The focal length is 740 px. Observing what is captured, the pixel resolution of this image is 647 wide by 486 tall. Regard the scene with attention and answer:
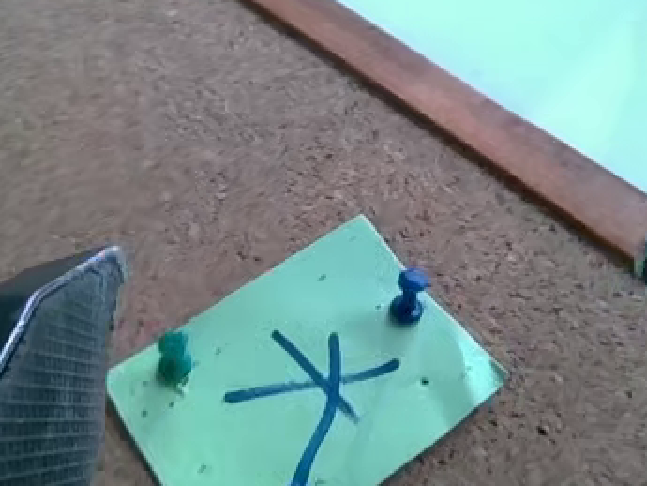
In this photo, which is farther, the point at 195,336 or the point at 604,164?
the point at 604,164

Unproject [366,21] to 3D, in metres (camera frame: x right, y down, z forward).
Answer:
(0.013, -0.067, 0.224)

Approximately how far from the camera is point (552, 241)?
0.614 ft

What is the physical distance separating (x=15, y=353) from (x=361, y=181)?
134mm

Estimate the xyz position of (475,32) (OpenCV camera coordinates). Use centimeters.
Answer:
(4.8, -6.7, 23.9)

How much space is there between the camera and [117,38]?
0.219 m

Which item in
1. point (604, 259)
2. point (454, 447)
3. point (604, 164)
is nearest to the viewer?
point (454, 447)

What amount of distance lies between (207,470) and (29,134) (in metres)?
0.106

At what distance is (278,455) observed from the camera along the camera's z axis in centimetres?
15.4

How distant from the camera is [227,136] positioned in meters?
0.200

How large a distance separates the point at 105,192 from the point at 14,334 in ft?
0.404

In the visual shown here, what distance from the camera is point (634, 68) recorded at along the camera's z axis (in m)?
0.234

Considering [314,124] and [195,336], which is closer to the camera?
[195,336]

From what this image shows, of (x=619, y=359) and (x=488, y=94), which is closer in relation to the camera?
(x=619, y=359)

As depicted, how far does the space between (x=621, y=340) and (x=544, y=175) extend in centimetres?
4.7

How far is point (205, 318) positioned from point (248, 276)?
1.6 cm

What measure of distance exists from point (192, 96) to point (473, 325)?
3.93 inches

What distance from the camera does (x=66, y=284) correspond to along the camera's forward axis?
0.084 meters

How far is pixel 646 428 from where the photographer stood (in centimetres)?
16.2

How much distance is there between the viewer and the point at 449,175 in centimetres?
19.7

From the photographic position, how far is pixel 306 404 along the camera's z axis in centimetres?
16.0

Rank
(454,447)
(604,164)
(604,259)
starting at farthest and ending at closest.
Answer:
(604,164) → (604,259) → (454,447)

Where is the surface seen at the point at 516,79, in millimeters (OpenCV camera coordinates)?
(59, -50, 228)
